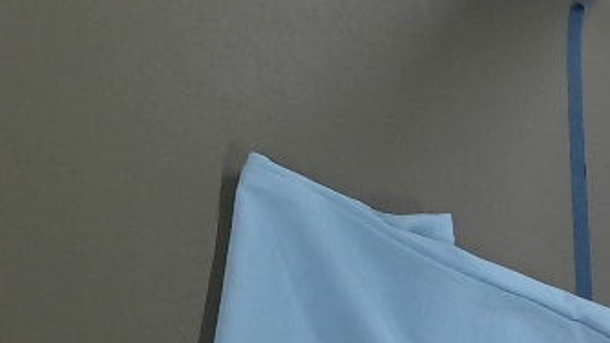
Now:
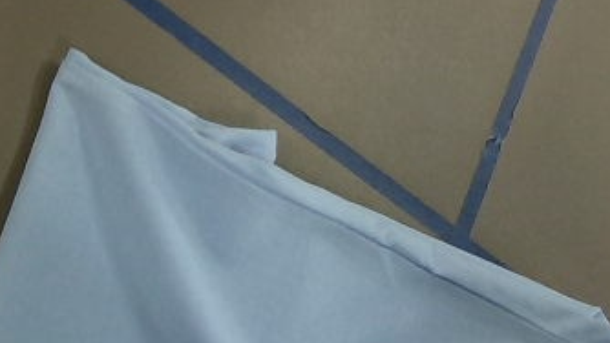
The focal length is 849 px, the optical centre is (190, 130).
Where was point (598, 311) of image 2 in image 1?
out of view
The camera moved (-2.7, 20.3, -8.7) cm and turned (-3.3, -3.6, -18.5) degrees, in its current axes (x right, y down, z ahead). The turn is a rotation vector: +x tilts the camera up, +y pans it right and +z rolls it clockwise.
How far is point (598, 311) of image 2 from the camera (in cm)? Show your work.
Match in image 1: out of view, so can't triangulate
Estimated depth ≈ 44.5 cm
